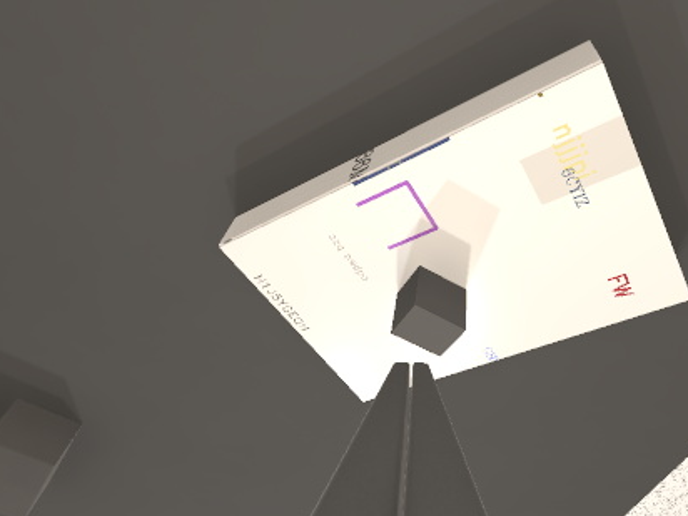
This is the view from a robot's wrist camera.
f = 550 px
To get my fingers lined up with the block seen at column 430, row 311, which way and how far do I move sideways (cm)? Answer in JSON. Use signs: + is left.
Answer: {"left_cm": -0.3}
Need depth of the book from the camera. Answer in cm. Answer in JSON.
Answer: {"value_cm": 22.7}
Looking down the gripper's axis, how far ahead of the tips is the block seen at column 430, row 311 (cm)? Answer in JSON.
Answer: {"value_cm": 8.3}
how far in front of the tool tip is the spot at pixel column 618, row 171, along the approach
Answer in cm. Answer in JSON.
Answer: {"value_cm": 10.5}
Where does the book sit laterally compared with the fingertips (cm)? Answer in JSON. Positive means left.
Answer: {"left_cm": -2.1}
